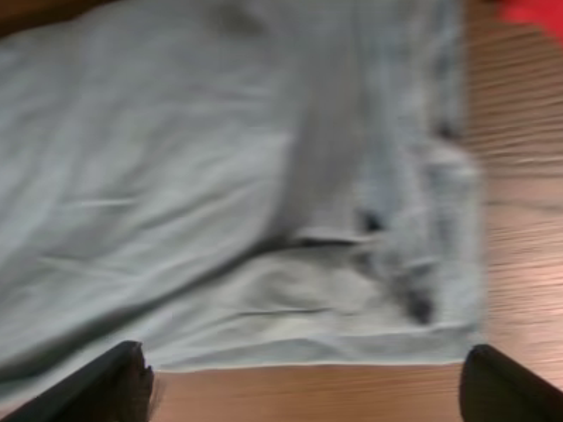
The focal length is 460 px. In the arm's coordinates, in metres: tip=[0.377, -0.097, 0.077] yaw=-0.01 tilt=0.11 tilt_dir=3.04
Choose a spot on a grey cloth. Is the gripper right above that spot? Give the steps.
Grey cloth: at (168, 177)
Going straight down, the gripper lands at: (330, 200)
Error right in the image ≈ -0.062 m
Error up in the image ≈ 0.006 m
Image right, in the arm's axes = (cos(yaw), sin(yaw)) = (cos(-0.01), sin(-0.01)) = (1.000, -0.010)
Image up, in the arm's axes = (-sin(yaw), cos(yaw)) = (0.010, 1.000)
Move = error right · image right + error up · image up = -0.062 · (1.000, -0.010) + 0.006 · (0.010, 1.000) = (-0.062, 0.007) m
Goal = tip + move = (0.377, -0.097) + (-0.062, 0.007) = (0.315, -0.090) m
Distance to move = √((-0.062)² + 0.007²) = 0.062 m
Lined up (within 0.02 m)? 0.062 ≥ 0.02, so no
